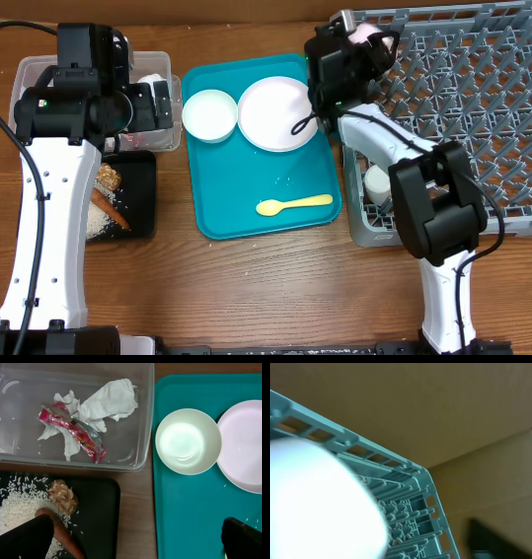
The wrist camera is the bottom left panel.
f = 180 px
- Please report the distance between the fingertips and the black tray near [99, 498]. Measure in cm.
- Approx. 26.2 centimetres
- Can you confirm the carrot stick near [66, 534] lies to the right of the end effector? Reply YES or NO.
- NO
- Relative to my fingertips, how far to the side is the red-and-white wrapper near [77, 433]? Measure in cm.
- Left by 11.3 centimetres
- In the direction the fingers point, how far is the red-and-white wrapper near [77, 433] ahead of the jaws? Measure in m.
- Approx. 0.246 metres
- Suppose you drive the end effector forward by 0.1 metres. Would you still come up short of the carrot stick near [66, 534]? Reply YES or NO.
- YES
